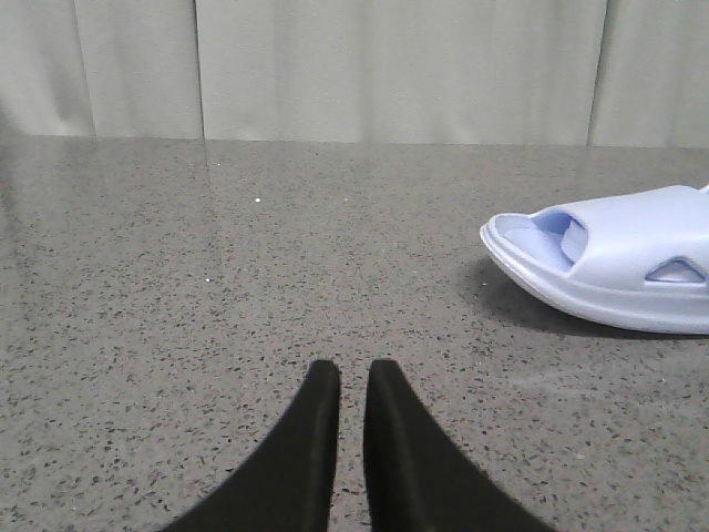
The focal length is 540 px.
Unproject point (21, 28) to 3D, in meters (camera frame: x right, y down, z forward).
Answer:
(-0.348, -0.225, 0.574)

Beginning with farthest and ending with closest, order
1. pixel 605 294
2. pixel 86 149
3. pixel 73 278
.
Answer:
1. pixel 86 149
2. pixel 73 278
3. pixel 605 294

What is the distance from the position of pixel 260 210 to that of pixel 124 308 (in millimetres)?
159

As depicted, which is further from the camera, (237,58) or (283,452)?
(237,58)

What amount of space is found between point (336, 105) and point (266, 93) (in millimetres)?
78

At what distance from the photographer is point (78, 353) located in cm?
26.0

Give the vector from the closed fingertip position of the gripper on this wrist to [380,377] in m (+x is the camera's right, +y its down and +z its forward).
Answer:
(0.005, -0.008, -0.014)

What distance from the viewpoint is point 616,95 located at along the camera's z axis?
2.002ft

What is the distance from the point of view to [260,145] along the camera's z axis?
608 millimetres

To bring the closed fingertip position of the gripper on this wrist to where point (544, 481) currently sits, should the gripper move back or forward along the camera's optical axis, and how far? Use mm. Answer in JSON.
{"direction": "forward", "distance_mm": 82}

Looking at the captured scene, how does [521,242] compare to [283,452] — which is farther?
[521,242]

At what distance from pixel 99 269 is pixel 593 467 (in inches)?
11.27

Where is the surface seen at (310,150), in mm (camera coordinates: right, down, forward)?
(-48, -102, 593)

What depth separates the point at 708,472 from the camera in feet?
0.665

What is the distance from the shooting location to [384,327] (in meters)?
0.285

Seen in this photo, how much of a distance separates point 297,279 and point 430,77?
0.363 metres

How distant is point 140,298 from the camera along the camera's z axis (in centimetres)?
30.6

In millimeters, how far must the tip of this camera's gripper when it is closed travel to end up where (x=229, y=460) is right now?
109

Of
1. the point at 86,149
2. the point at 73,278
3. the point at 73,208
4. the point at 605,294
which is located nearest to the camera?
the point at 605,294

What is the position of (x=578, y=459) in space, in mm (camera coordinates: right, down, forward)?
(84, 81, 208)

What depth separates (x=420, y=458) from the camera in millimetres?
77

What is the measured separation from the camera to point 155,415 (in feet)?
0.735

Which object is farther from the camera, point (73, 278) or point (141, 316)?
point (73, 278)

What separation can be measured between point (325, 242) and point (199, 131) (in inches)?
12.34

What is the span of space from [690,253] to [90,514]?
282mm

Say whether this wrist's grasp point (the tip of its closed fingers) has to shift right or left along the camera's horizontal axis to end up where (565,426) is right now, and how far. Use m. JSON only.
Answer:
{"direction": "right", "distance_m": 0.086}

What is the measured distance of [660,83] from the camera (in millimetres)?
607
